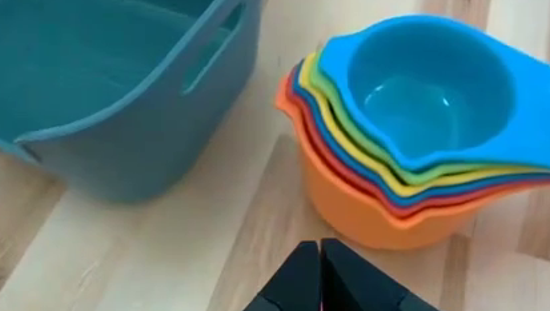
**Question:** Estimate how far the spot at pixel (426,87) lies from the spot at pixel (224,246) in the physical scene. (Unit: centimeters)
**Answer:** 11.0

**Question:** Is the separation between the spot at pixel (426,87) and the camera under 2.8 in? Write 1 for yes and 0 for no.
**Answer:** 0

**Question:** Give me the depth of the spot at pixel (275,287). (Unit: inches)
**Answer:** 3.0

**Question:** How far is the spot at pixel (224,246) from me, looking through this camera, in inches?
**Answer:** 7.7

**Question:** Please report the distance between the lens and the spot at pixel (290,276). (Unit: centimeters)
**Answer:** 8.0

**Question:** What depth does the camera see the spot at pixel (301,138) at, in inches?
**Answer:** 6.3

